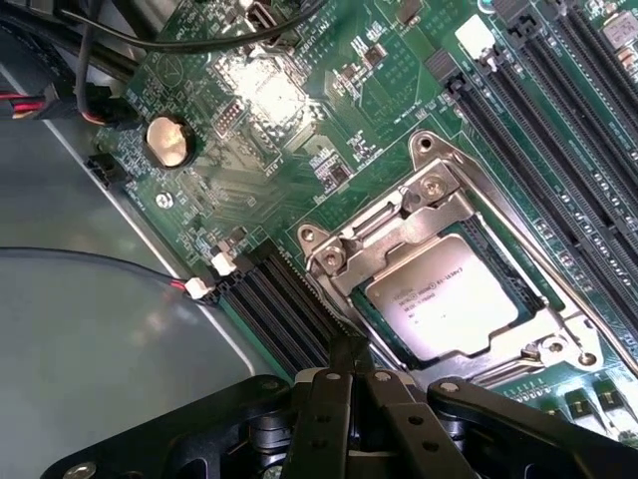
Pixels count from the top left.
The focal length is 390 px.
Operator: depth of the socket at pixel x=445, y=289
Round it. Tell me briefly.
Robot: The socket at pixel x=445, y=289 lies at roughly 0.14 m from the camera.
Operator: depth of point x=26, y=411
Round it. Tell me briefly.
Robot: Point x=26, y=411 lies at roughly 0.12 m from the camera.
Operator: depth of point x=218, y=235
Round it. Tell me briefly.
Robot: Point x=218, y=235 lies at roughly 0.18 m from the camera.
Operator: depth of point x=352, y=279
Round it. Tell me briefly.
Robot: Point x=352, y=279 lies at roughly 0.15 m from the camera.
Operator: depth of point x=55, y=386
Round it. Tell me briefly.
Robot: Point x=55, y=386 lies at roughly 0.13 m from the camera.
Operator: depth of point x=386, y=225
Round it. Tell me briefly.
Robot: Point x=386, y=225 lies at roughly 0.14 m from the camera.
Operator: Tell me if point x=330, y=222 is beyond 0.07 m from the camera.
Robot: yes
